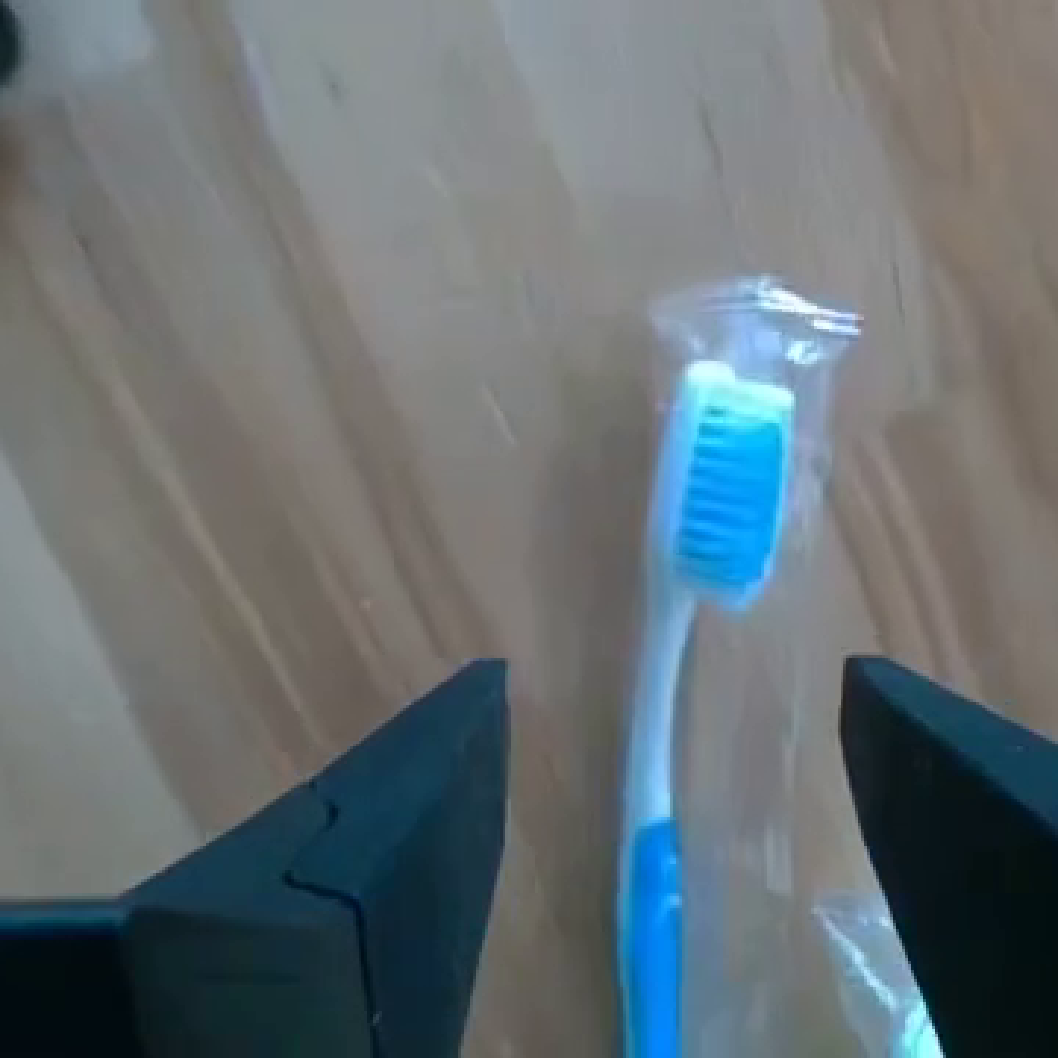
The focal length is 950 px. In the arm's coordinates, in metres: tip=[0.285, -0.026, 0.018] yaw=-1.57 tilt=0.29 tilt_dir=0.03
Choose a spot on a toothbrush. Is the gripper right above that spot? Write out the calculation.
Toothbrush: pixel (715, 515)
Going straight down, the gripper lands at: (677, 642)
Offset right in the image ≈ 0.005 m
Offset up in the image ≈ 0.019 m
Image right, in the arm's axes = (cos(yaw), sin(yaw)) = (cos(-1.57), sin(-1.57)) = (0.001, -1.000)
Image up, in the arm's axes = (-sin(yaw), cos(yaw)) = (1.000, 0.001)
Move = offset right × image right + offset up × image up = 0.005 × (0.001, -1.000) + 0.019 × (1.000, 0.001) = (0.019, -0.005) m
Target = tip + move = (0.285, -0.026) + (0.019, -0.005) = (0.304, -0.031) m
Length of the move = √(0.019² + (-0.005)²) = 0.01965 m
Lined up (within 0.02 m)? 0.01965 < 0.02, so yes
